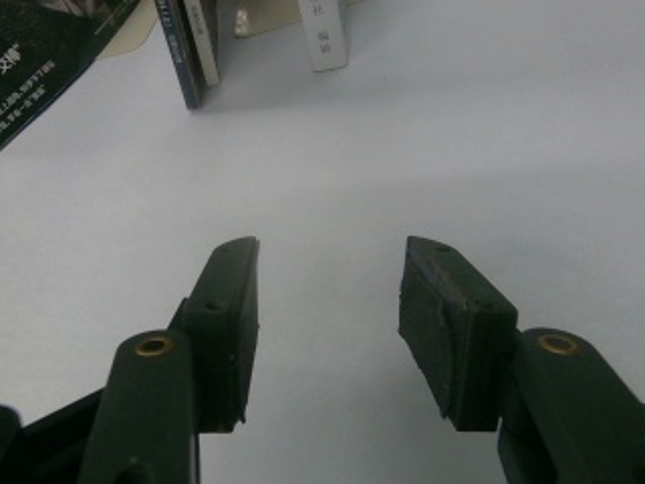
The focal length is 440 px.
When you look at this photo, can you tell me which of the two, the point at (379, 198) or the point at (19, 174), is positioned farther away from the camera that took it?
a. the point at (379, 198)
b. the point at (19, 174)
b
closer one? the point at (398, 442) / the point at (442, 194)
a. the point at (398, 442)
b. the point at (442, 194)
a
Which is closer to the camera if you compare the point at (641, 49) and the point at (37, 109)?
a. the point at (37, 109)
b. the point at (641, 49)
b
What's the length of the vector from the point at (37, 109) to the point at (19, 174)?
a. 6 cm
b. 11 cm
a
The point at (641, 49) from the point at (379, 198), distance?
a. 11 cm
b. 7 cm
a
